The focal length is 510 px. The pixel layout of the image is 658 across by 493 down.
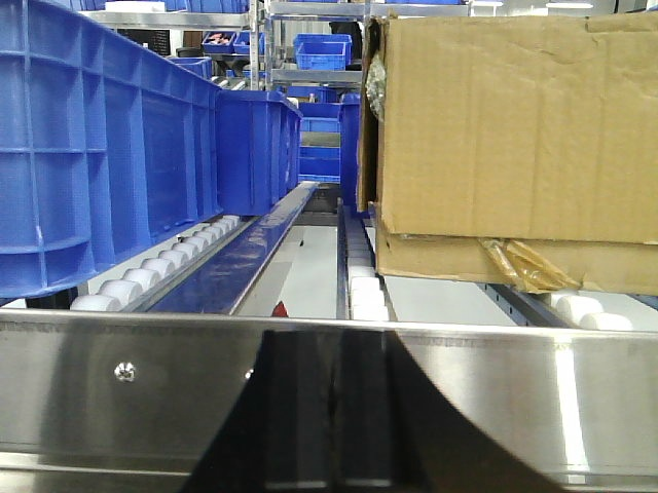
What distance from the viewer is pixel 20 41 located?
0.866 ft

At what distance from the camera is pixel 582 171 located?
1.172 feet

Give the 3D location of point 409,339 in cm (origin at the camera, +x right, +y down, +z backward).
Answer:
(3.5, 4.7, -21.5)

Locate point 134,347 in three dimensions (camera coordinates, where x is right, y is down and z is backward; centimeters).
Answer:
(-8.0, 4.9, -21.3)

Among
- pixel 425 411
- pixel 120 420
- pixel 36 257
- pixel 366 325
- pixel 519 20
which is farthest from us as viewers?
pixel 519 20

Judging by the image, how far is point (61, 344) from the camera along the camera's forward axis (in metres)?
0.213

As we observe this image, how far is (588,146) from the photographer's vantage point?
35.5 cm

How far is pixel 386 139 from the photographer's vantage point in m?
0.374

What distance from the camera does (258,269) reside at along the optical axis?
0.318 metres

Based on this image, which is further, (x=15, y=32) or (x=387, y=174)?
(x=387, y=174)

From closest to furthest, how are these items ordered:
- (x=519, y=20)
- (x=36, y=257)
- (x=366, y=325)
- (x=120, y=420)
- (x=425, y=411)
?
(x=425, y=411) → (x=120, y=420) → (x=366, y=325) → (x=36, y=257) → (x=519, y=20)

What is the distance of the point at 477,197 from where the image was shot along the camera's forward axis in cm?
37.0

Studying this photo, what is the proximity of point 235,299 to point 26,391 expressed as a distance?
0.323 feet

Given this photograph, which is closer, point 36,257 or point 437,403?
point 437,403

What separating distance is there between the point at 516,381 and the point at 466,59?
236mm

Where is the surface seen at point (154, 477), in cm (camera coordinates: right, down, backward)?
(-7.2, 10.3, -21.2)

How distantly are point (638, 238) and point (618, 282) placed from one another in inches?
1.36

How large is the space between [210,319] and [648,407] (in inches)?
7.49

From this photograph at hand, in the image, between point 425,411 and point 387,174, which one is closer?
point 425,411

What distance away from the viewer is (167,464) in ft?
0.690

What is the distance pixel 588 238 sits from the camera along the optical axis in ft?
1.187

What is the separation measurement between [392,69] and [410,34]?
27 millimetres

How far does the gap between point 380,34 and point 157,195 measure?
23.4 centimetres
